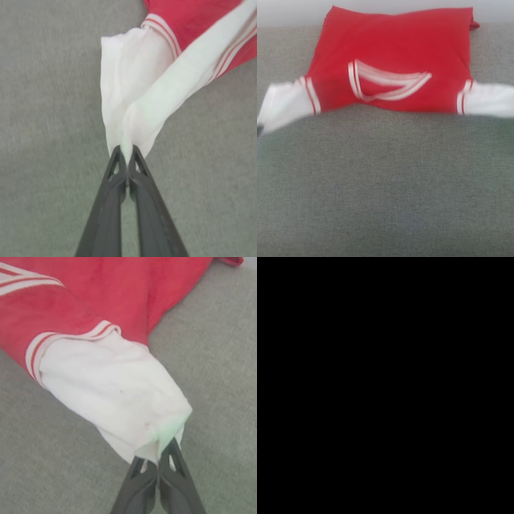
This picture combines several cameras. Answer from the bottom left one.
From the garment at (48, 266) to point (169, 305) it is 5 inches.
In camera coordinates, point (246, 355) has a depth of 8 inches.
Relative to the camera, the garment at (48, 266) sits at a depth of 9 inches.
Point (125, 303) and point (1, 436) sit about 6 inches from each other.
